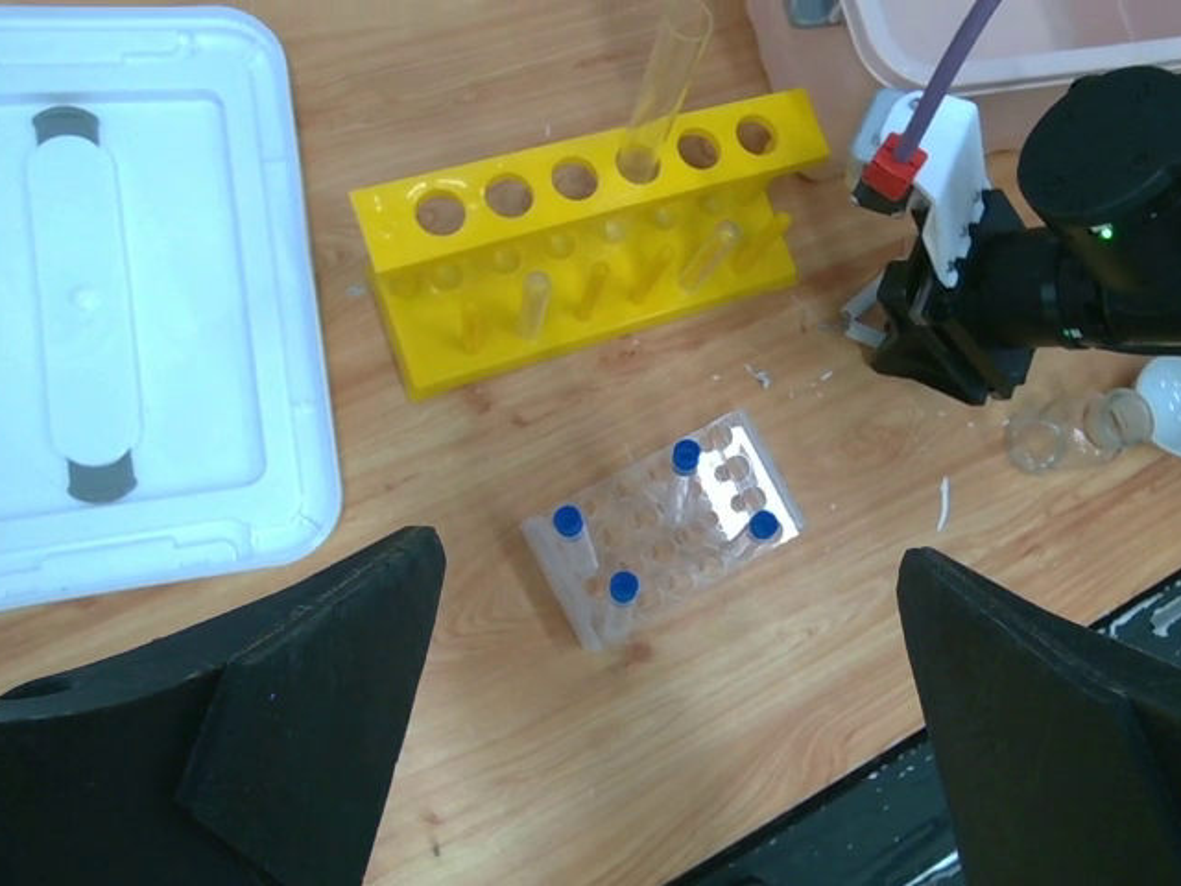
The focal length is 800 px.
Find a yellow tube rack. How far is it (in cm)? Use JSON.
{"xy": [526, 220], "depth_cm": 35.9}
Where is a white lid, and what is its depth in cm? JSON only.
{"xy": [98, 342], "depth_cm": 39.0}
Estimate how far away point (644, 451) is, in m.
0.451
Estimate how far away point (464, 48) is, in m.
0.461
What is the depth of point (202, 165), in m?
0.413
